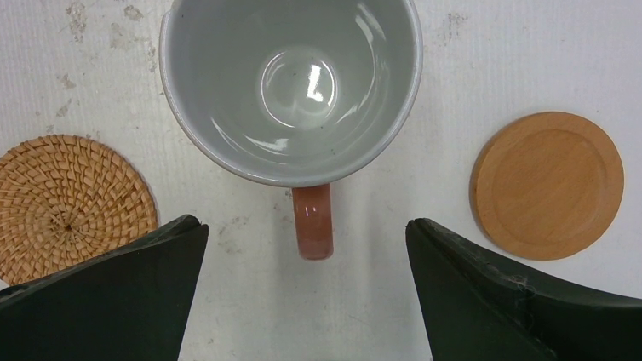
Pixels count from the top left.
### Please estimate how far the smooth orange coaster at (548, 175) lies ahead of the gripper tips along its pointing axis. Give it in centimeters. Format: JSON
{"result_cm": 6.0}

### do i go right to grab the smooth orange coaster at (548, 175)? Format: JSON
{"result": true}

